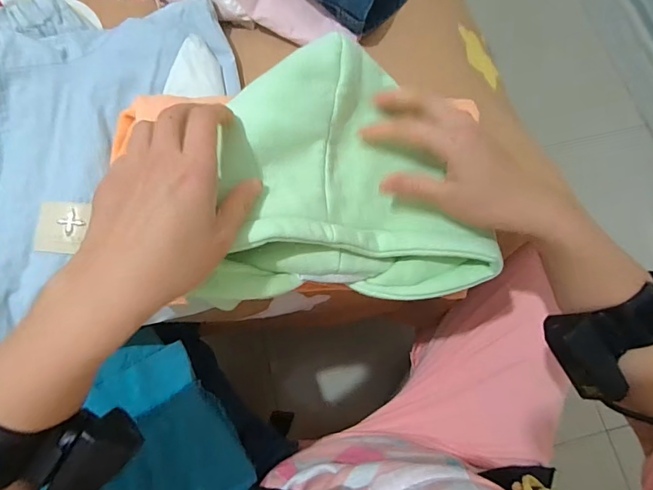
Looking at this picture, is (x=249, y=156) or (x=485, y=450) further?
(x=485, y=450)

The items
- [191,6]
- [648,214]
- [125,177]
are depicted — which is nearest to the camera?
[125,177]

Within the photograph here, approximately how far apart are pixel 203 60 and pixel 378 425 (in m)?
0.450

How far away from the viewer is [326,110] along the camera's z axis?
0.354 metres

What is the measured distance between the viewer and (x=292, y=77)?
13.52 inches

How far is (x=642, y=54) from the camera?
0.961m

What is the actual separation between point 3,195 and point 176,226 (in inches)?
9.39

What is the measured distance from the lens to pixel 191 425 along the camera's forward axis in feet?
1.411

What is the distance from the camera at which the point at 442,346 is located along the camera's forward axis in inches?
21.25

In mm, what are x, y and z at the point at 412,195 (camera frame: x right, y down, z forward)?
(67, -39, 338)

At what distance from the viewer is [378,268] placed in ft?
1.203

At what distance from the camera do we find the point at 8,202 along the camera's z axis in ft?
1.240

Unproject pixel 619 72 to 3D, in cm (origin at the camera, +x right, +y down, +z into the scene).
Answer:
(69.9, -41.2, 103.6)

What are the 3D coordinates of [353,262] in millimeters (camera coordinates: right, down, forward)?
(22, 15, 357)

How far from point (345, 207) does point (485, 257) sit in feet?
0.394

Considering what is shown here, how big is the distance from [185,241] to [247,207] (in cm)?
5.9

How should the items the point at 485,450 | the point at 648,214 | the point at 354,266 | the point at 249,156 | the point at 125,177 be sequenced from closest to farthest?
the point at 125,177 < the point at 249,156 < the point at 354,266 < the point at 485,450 < the point at 648,214

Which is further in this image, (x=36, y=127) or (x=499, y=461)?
(x=499, y=461)

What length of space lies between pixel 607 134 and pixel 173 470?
47.52 inches

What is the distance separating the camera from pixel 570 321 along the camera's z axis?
0.315 meters

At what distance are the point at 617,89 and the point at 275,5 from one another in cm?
98.0

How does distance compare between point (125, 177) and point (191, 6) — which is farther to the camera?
point (191, 6)

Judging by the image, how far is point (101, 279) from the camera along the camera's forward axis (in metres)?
0.236
